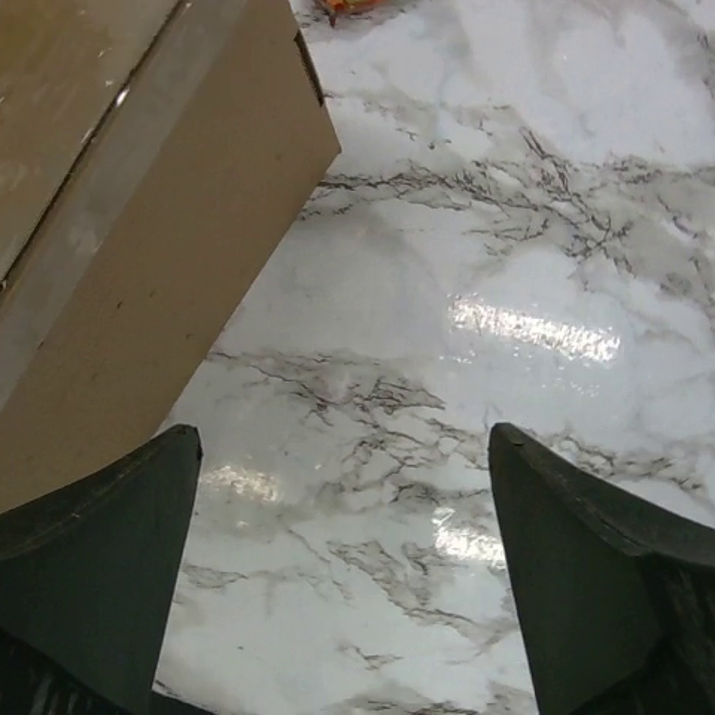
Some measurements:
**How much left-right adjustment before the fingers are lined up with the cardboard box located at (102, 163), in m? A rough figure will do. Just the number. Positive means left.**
0.06

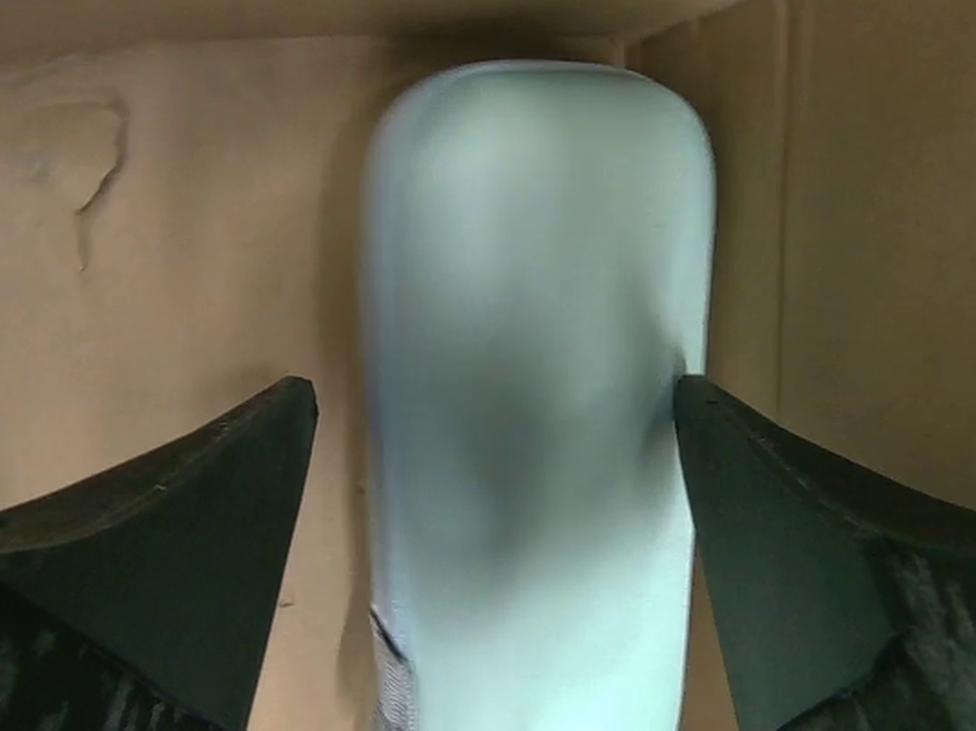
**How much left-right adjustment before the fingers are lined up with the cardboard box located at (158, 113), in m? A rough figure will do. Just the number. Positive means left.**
0.07

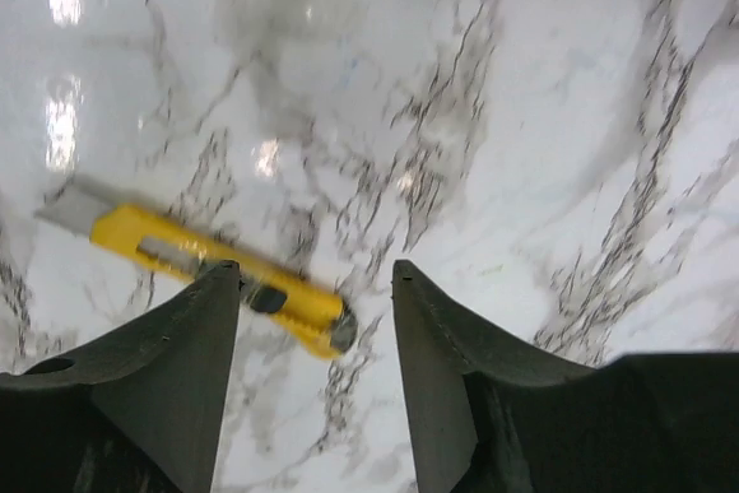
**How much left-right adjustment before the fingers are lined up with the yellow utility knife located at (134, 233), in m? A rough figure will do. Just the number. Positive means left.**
0.07

